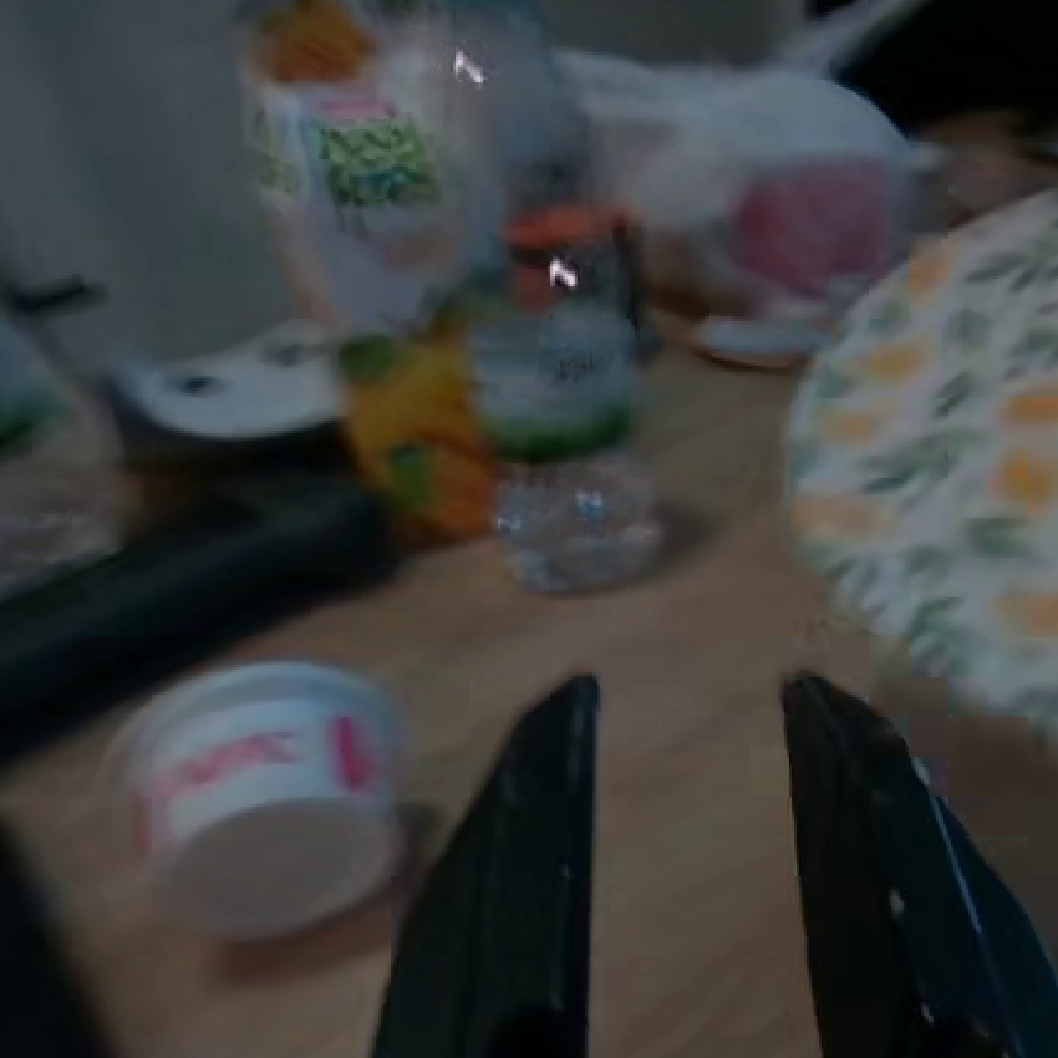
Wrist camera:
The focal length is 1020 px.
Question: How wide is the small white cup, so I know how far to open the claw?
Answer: 6.4 cm

